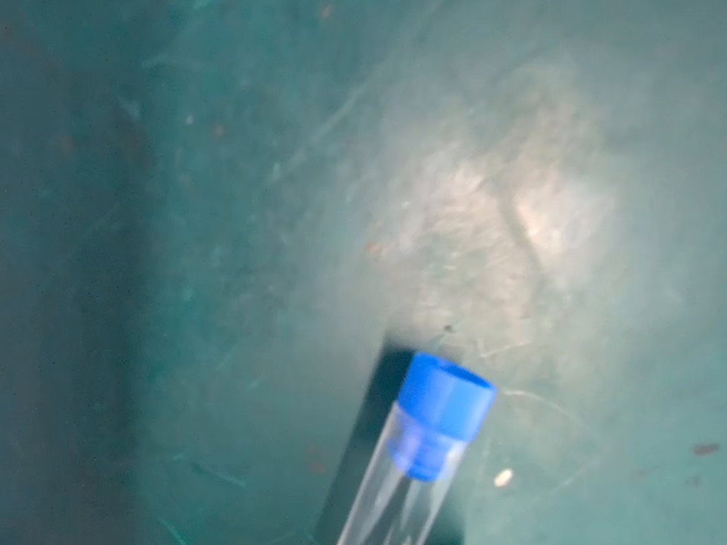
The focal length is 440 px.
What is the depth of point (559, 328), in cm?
9.2
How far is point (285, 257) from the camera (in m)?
0.09
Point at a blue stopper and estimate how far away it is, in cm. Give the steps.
Location: (444, 396)
Edge pixels: (397, 403), (472, 439)
Size in pixels = sqrt((472 - 397)**2 + (439 - 403)**2) = 83 px
Physical size ~ 1.6 cm
Distance from the camera = focal length * physical size / size in pixels = 440 * 1.6 / 83 = 8.5 cm
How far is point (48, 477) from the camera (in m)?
0.09
